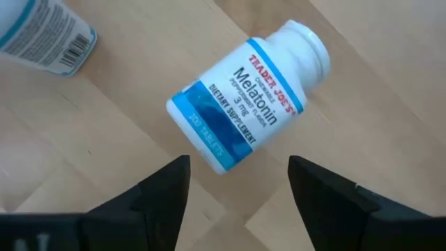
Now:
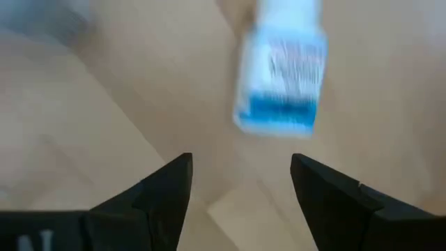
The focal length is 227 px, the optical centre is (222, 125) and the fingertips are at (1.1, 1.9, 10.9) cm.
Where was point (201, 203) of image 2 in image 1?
[237, 217]
